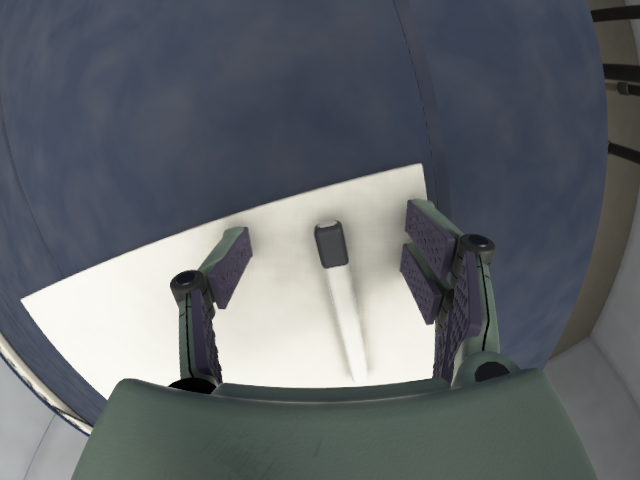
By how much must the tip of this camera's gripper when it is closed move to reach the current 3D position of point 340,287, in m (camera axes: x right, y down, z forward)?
(0.008, 0.022, 0.014)

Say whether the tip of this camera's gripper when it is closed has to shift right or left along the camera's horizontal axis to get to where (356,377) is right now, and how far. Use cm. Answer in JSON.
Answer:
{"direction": "right", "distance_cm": 2.5}

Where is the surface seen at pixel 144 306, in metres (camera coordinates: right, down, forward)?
(-0.140, 0.053, 0.170)

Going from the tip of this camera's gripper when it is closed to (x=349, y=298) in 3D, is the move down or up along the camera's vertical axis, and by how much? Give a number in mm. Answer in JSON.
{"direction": "down", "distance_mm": 29}

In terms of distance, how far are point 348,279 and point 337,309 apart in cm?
2.3

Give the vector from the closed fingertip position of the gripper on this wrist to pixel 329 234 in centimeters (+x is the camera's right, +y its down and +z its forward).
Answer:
(0.1, -0.8, -0.2)

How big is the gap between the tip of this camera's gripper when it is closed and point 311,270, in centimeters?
2.6

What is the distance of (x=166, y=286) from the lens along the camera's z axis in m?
0.160

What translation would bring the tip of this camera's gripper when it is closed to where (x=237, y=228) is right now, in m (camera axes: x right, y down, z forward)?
(-0.047, -0.011, 0.003)

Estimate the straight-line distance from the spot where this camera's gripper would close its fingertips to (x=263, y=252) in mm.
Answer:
39

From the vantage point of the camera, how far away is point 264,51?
99 mm

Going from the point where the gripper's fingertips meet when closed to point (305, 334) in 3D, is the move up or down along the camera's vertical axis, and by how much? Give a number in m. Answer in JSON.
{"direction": "down", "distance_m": 0.062}

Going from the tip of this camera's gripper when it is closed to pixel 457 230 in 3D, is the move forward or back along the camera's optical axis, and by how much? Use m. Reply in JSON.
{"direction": "back", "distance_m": 0.036}

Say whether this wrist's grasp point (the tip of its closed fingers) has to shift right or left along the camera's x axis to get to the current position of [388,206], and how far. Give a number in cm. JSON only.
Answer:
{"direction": "right", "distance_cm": 3.2}

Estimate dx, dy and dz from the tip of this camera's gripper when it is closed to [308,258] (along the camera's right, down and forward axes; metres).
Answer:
(-0.010, 0.005, 0.017)

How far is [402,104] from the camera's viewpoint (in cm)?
11.1

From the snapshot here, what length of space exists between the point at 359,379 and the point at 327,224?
0.447 feet

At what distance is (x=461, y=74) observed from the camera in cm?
10.1

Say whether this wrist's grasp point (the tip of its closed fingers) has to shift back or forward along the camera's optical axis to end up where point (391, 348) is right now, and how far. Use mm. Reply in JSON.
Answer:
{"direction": "forward", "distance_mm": 54}
